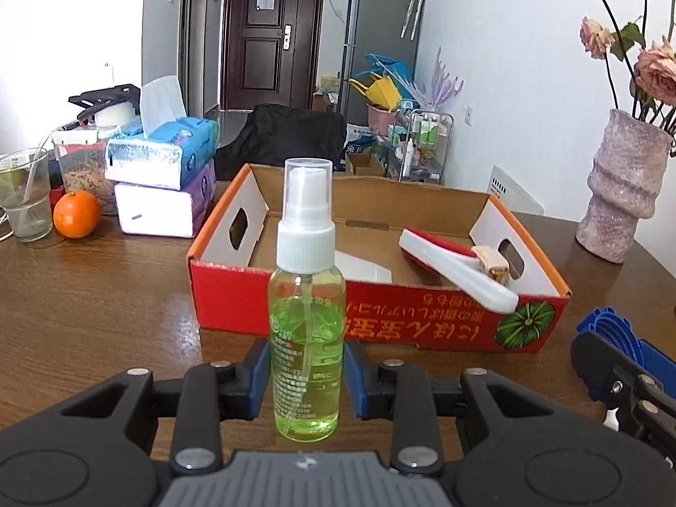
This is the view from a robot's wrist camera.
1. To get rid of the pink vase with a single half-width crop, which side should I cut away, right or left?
right
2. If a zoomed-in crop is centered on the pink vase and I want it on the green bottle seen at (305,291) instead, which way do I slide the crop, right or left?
left
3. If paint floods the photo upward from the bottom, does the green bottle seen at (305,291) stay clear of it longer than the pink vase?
no
